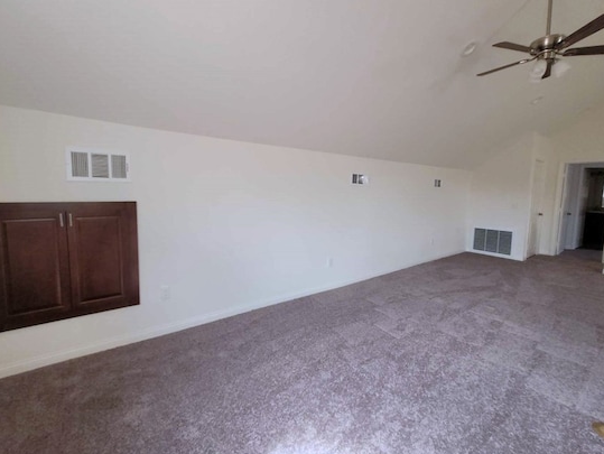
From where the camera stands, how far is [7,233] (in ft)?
6.72

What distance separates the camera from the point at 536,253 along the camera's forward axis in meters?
6.07

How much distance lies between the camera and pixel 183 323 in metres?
2.85

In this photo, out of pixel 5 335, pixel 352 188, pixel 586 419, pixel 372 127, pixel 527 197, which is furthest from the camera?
pixel 527 197

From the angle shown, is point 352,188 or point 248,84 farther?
point 352,188

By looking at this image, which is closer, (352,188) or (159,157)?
(159,157)

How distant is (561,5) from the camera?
2251 millimetres

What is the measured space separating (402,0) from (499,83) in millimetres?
2177

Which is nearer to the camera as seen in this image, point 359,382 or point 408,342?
point 359,382

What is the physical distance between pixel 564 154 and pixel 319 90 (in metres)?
6.25

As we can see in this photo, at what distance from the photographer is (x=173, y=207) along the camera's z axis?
8.72 ft

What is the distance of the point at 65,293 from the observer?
2280mm

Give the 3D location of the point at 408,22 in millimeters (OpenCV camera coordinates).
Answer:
(809, -1543, 1988)

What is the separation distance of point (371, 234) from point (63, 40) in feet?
13.0

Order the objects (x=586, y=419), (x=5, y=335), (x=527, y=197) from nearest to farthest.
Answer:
(x=586, y=419) < (x=5, y=335) < (x=527, y=197)

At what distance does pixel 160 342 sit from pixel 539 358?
3.33m

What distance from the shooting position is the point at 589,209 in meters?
7.37

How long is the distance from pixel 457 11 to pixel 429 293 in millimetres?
3219

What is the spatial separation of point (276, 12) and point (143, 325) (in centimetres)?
278

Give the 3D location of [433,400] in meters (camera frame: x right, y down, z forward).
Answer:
(0.90, 1.17, 1.90)

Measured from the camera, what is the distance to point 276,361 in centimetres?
234

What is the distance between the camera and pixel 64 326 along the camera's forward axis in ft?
7.60

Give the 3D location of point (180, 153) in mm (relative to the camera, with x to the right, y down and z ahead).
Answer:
(-1135, -709, 2633)
